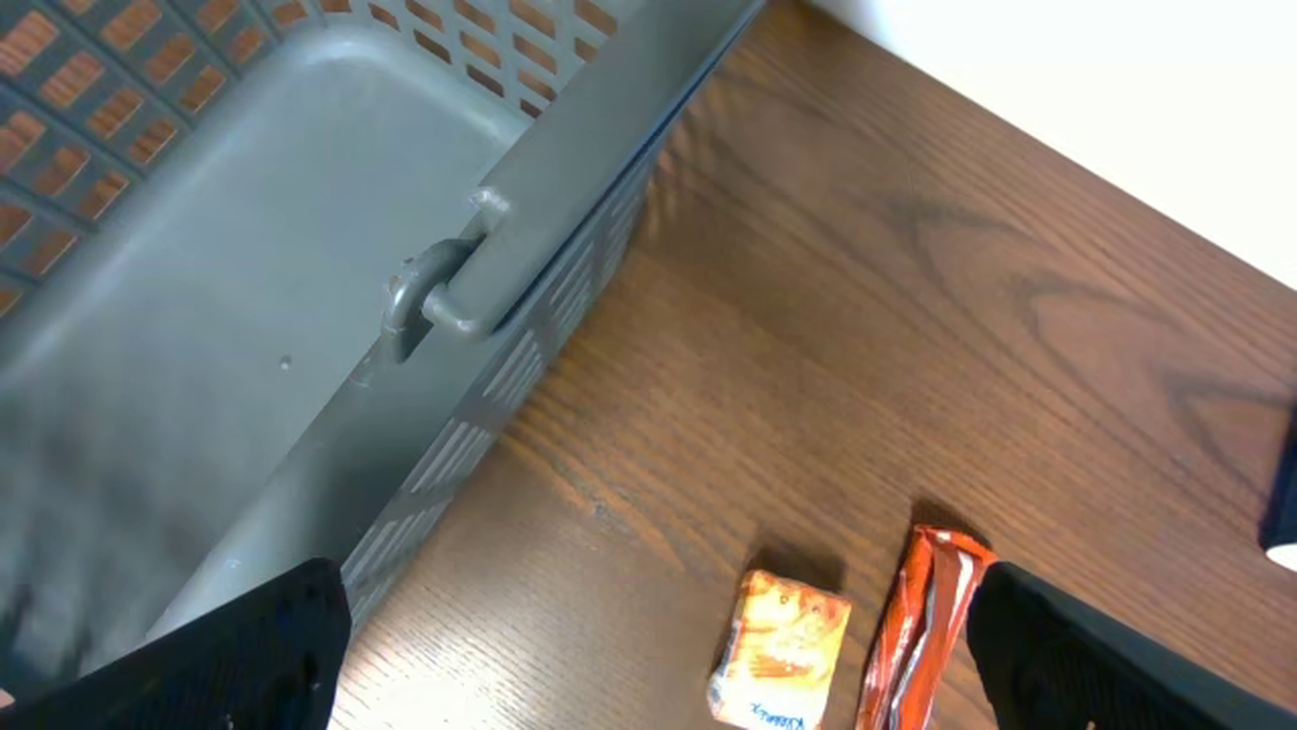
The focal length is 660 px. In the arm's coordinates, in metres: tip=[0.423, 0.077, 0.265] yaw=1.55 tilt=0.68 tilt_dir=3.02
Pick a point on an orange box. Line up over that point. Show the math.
Orange box: pixel (767, 692)
Going straight down, the gripper lands at: (608, 537)
Error right in the image ≈ 0.080 m
Error up in the image ≈ -0.071 m
Image right, in the arm's axes = (cos(yaw), sin(yaw)) = (cos(1.55), sin(1.55)) = (0.021, 1.000)
Image up, in the arm's axes = (-sin(yaw), cos(yaw)) = (-1.000, 0.021)
Move = error right · image right + error up · image up = 0.080 · (0.021, 1.000) + (-0.071) · (-1.000, 0.021) = (0.073, 0.079) m
Goal = tip + move = (0.423, 0.077) + (0.073, 0.079) = (0.496, 0.156) m
Length of the move = √(0.073² + 0.079²) = 0.108 m
Already lined up (within 0.02 m)? 0.108 ≥ 0.02, so no
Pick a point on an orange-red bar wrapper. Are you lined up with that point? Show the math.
Orange-red bar wrapper: pixel (947, 560)
Going straight down, the gripper lands at: (608, 537)
Error right in the image ≈ 0.181 m
Error up in the image ≈ -0.009 m
Image right, in the arm's axes = (cos(yaw), sin(yaw)) = (cos(1.55), sin(1.55)) = (0.021, 1.000)
Image up, in the arm's axes = (-sin(yaw), cos(yaw)) = (-1.000, 0.021)
Move = error right · image right + error up · image up = 0.181 · (0.021, 1.000) + (-0.009) · (-1.000, 0.021) = (0.013, 0.181) m
Goal = tip + move = (0.423, 0.077) + (0.013, 0.181) = (0.436, 0.258) m
Length of the move = √(0.013² + 0.181²) = 0.181 m
Lined up (within 0.02 m)? 0.181 ≥ 0.02, so no
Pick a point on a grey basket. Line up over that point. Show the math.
Grey basket: pixel (313, 244)
Going straight down, the gripper lands at: (608, 537)
Error right in the image ≈ -0.174 m
Error up in the image ≈ 0.161 m
Image right, in the arm's axes = (cos(yaw), sin(yaw)) = (cos(1.55), sin(1.55)) = (0.021, 1.000)
Image up, in the arm's axes = (-sin(yaw), cos(yaw)) = (-1.000, 0.021)
Move = error right · image right + error up · image up = -0.174 · (0.021, 1.000) + 0.161 · (-1.000, 0.021) = (-0.165, -0.171) m
Goal = tip + move = (0.423, 0.077) + (-0.165, -0.171) = (0.258, -0.094) m
Length of the move = √((-0.165)² + (-0.171)²) = 0.238 m
Already lined up (within 0.02 m)? 0.238 ≥ 0.02, so no
